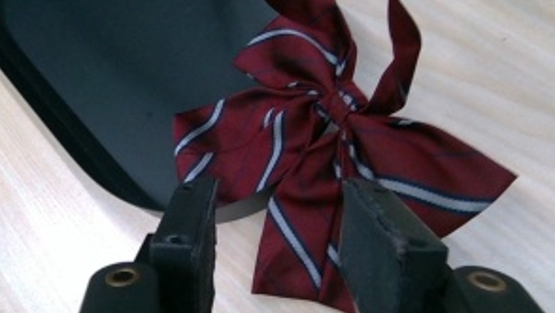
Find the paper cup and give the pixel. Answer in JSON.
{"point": null}
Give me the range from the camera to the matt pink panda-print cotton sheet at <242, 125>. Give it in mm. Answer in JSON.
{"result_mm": null}
At which pixel can you see a bow, and how far away, in mm? Answer in JSON.
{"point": [331, 131], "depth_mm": 185}
